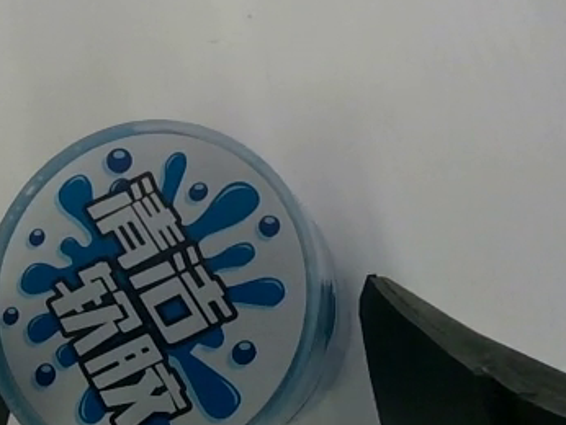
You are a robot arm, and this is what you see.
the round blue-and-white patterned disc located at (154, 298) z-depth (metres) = 0.115
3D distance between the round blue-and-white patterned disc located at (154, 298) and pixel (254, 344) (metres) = 0.020
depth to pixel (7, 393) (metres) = 0.116
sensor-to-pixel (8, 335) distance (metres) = 0.118
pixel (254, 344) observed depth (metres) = 0.109
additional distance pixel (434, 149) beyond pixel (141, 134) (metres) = 0.059
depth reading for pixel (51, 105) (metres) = 0.208
